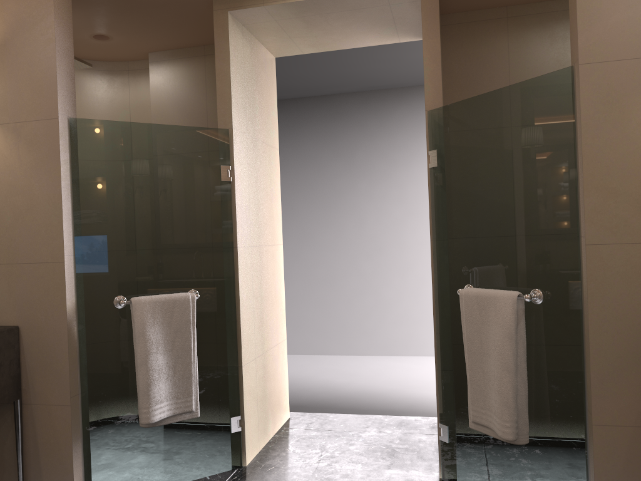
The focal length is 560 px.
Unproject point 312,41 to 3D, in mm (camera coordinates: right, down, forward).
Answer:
(-52, -1233, 3444)

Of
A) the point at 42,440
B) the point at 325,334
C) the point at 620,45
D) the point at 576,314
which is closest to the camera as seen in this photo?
the point at 620,45

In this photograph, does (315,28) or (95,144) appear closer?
(315,28)

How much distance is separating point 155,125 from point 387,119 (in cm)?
263

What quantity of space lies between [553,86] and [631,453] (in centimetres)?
419

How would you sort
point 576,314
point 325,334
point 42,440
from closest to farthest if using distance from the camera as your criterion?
point 42,440 → point 576,314 → point 325,334

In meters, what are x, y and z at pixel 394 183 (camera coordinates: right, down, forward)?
(0.73, -0.57, 5.49)

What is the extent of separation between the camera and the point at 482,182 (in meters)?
5.67

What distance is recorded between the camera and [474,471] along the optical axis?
4.99 meters

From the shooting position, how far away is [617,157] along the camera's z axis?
6.37 feet

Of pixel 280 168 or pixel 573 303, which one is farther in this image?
pixel 280 168

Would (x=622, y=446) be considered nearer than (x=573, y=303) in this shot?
Yes

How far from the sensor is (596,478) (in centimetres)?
197

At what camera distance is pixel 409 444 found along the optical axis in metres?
3.17

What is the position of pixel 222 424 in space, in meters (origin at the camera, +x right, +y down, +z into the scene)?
(-1.04, 1.95, 5.88)

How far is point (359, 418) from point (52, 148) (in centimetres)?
244

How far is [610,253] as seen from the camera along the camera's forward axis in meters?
1.95

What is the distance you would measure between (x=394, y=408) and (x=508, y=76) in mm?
2288

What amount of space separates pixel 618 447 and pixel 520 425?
373 mm

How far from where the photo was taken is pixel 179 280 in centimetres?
601

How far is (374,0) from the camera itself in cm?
288

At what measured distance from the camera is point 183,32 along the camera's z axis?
3418 mm

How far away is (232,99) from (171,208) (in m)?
3.41
